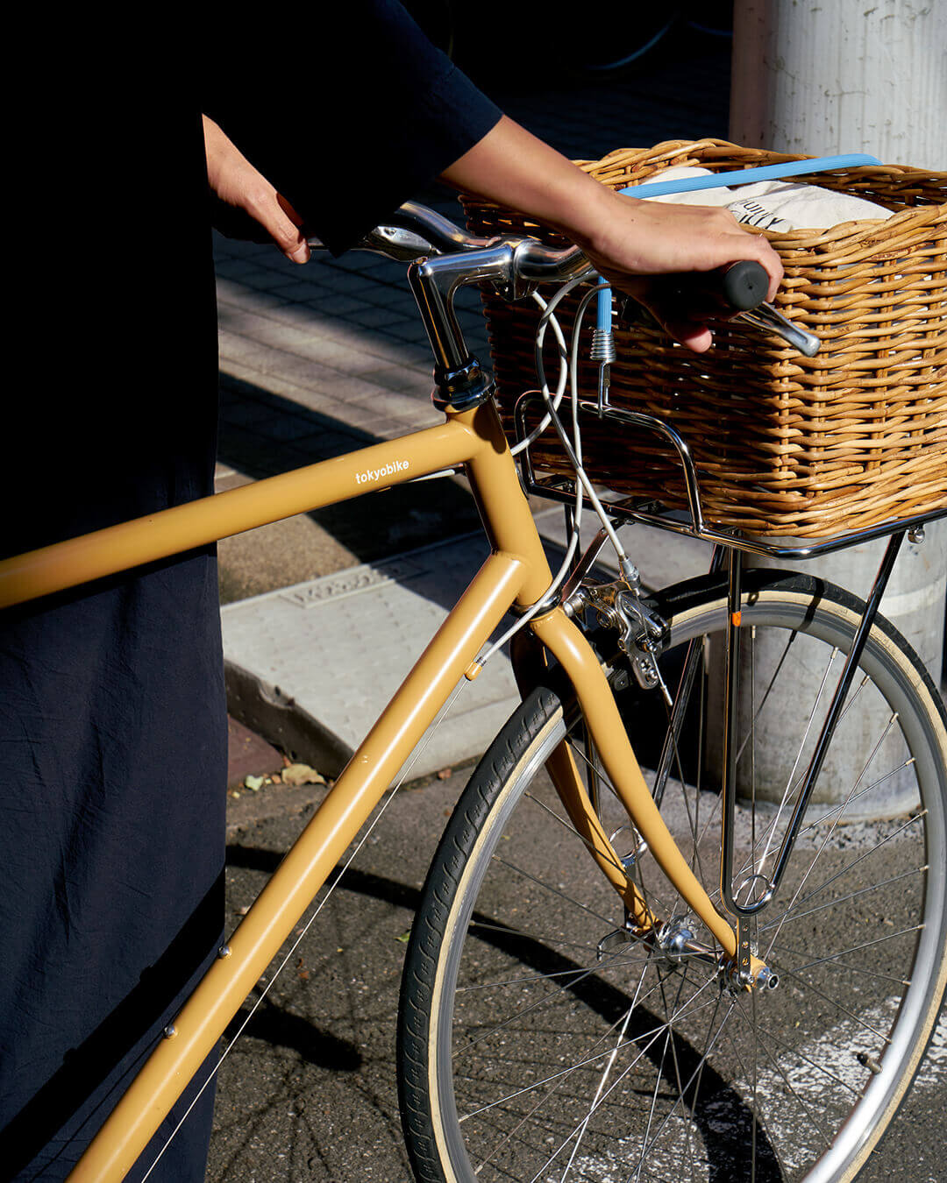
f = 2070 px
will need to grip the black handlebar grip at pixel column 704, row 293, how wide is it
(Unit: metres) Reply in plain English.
In reality, the black handlebar grip at pixel column 704, row 293 is 0.03 meters wide.
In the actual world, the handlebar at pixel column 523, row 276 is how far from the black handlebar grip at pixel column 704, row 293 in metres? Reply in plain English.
The real-world distance between the handlebar at pixel column 523, row 276 and the black handlebar grip at pixel column 704, row 293 is approximately 0.15 meters.
